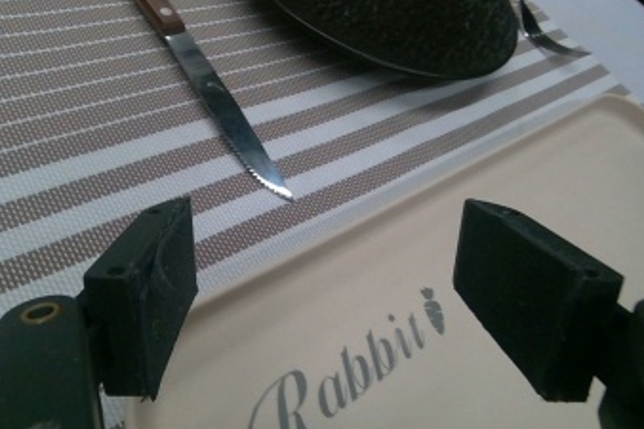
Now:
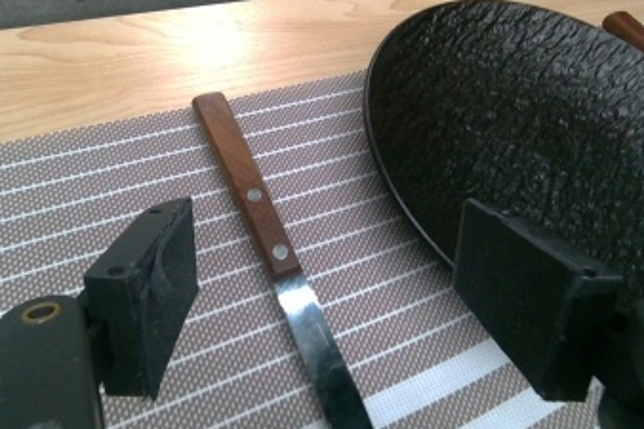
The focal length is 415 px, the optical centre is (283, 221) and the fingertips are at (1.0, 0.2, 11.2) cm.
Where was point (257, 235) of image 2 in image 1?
[148, 5]
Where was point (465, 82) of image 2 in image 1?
out of view
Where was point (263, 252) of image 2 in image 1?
[153, 13]
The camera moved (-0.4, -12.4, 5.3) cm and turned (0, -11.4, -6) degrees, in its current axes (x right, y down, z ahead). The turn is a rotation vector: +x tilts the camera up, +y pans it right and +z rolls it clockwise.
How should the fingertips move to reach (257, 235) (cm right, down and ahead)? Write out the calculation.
Match in image 1: (148, 5)
Lens distortion: small
Without the rotation = (148, 5) rotated by (0, 11.4, 6) degrees = (257, 5)
Parallax in y = 5 - 235 = -230 px
Pixels from centre = 5 - 221 = -216 px
Depth = (focal length * move down - pixels from centre * move ahead) / parallax = (415 * (-12.4) - (-216) * 5.3) / (-230) = (-5146 - (-1144.8)) / (-230) = -4001.2 / (-230) = 17.4 cm
Right of the camera = (x - centre x) * depth / focal length = (257 - 283) * 17.4 / 415 = -1.1 cm
Down from the camera = (y - centre y) * depth / focal length = (235 - 221) * 17.4 / 415 = 0.6 cm
Offset = (right, down, depth) - fingertips = (-1.1, 0.6, 17.4) - (1.0, 0.2, 11.2) = (-2.1, 0.4, 6.2) cm
Between the fingers? no
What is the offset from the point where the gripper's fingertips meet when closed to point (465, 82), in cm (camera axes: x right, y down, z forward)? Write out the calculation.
Match in image 1: out of view, so can't triangulate
Depth by eye ≈ 22.4 cm
Right of the camera = (x - centre x) * depth / focal length = (465 - 283) * 22.4 / 415 = 9.8 cm
Down from the camera = (y - centre y) * depth / focal length = (82 - 221) * 22.4 / 415 = -7.5 cm
Offset = (right, down, depth) - fingertips = (9.8, -7.5, 22.4) - (1.0, 0.2, 11.2) = (8.8, -7.7, 11.2) cm
Between the fingers? no
